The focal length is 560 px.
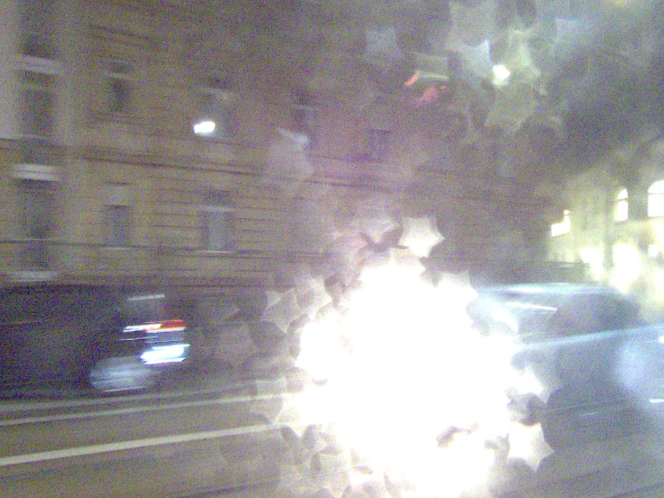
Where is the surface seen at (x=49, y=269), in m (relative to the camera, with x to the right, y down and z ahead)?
(-8.22, 0.58, 17.00)

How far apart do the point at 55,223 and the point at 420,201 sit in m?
13.0

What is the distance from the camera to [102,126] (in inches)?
697

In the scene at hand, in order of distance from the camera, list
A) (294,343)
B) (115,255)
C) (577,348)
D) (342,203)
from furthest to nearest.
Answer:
1. (342,203)
2. (115,255)
3. (294,343)
4. (577,348)

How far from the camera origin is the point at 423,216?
74.2 feet

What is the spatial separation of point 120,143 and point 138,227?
2510mm

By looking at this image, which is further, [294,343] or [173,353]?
[294,343]

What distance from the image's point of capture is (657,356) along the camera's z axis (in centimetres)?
582

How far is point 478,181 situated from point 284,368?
1727 centimetres

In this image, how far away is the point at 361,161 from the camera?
69.1 ft

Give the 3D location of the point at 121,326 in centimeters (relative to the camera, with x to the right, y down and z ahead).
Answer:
(-277, 100, 761)

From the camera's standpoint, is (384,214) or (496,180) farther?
(496,180)

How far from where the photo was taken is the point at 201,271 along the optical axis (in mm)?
18553

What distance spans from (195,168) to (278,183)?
2.90m

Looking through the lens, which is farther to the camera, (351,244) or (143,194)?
(351,244)

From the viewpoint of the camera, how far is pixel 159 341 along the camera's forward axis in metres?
7.85

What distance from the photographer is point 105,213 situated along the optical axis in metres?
18.4

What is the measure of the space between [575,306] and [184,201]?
48.5 feet

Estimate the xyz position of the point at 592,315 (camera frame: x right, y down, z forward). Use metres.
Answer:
(2.77, 0.68, 5.71)

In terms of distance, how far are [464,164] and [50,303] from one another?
18965 millimetres

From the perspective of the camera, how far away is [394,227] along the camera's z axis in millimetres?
22013

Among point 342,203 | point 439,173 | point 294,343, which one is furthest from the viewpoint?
point 439,173

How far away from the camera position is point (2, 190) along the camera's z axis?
1650cm
